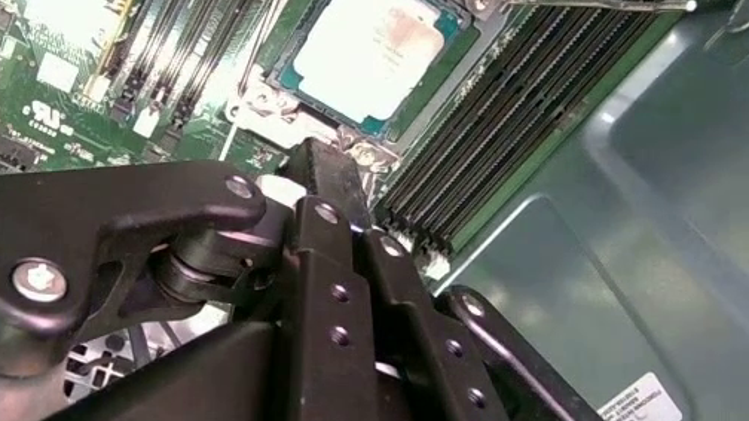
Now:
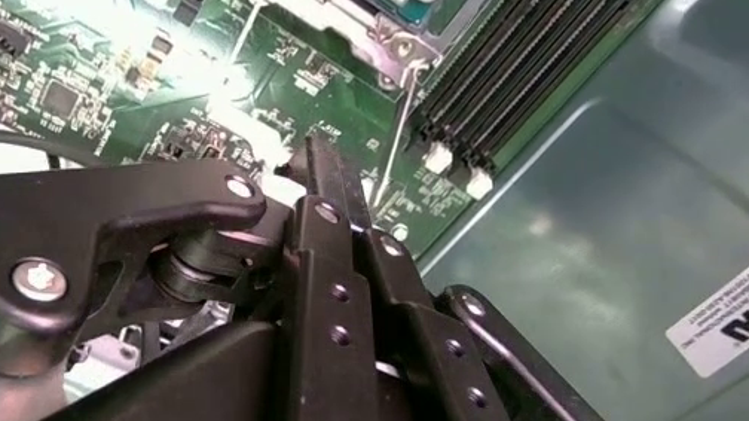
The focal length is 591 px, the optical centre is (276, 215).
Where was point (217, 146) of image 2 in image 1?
hidden
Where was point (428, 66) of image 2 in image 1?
[387, 168]
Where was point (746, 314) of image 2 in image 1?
out of view
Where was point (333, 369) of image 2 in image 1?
on the gripper
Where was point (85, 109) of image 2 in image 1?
hidden
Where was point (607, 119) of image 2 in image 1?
[546, 215]
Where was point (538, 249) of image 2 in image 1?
hidden
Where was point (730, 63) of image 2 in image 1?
[641, 181]
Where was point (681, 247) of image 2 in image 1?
[591, 352]
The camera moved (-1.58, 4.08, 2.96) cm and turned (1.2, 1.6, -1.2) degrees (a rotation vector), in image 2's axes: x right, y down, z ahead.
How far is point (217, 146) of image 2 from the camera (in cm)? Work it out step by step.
In image 1: hidden, so can't triangulate
Estimated depth ≈ 23.5 cm
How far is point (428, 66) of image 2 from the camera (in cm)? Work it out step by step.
In image 1: (387, 168)
Lens distortion: small
Without the rotation = (387, 168) rotated by (-1.2, -1.6, 1.2) degrees = (371, 183)
Disparity in y = 183 - 66 = 117 px
Pixels from centre = 183 - 215 = -32 px
Depth = (focal length · move down - pixels from centre · move ahead) / disparity = (591 · 4.08 - (-32) · 2.96) / 117 = (2411.28 - (-94.72)) / 117 = 2506 / 117 = 21.4 cm
